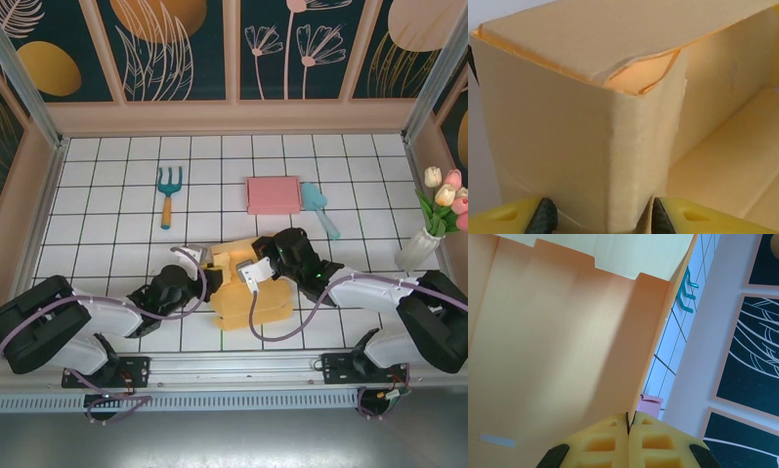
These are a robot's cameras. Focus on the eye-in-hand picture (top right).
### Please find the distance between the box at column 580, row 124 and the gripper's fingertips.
1.2 inches

